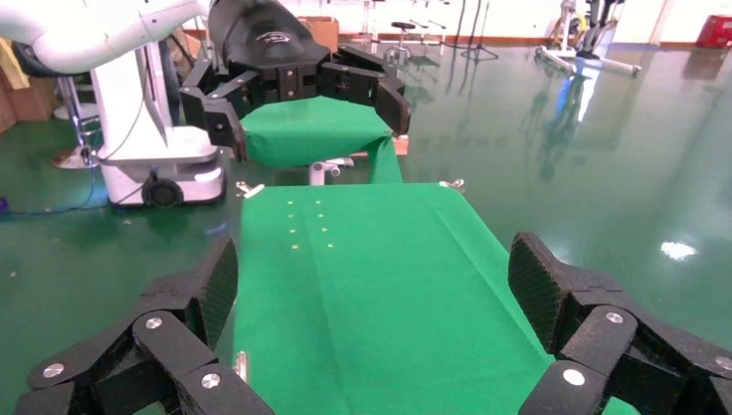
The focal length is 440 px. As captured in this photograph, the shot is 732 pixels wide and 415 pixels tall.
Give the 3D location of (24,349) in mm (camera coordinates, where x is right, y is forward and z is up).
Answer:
(-1022, 1228, -426)

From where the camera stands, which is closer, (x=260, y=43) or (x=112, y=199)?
(x=260, y=43)

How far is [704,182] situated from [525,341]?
7.790 feet

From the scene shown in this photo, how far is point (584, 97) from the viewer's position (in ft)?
11.915

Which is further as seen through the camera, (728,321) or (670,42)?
(670,42)

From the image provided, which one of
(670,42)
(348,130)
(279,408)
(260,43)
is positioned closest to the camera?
(260,43)

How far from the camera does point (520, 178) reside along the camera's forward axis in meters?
2.429

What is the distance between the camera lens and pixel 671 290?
1697 millimetres

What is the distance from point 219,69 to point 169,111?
194.5 cm

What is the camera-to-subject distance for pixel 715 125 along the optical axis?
316.5cm

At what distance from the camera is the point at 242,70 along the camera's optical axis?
1.021 feet

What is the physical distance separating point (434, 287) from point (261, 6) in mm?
614

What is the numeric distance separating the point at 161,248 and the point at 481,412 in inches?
56.85

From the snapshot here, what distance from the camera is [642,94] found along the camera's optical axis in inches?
146.69

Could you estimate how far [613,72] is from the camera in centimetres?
425.2

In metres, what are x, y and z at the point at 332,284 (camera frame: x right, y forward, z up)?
(-0.064, 0.815, -0.145)

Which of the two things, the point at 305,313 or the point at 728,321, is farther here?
the point at 728,321

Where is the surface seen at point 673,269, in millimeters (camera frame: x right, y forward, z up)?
(1256, 1807, -254)

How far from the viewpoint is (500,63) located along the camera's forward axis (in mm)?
4457

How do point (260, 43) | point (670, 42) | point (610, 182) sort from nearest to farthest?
1. point (260, 43)
2. point (610, 182)
3. point (670, 42)

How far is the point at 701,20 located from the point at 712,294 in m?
4.902

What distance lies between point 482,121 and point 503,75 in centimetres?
125.0

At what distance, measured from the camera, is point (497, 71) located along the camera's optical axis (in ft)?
13.859
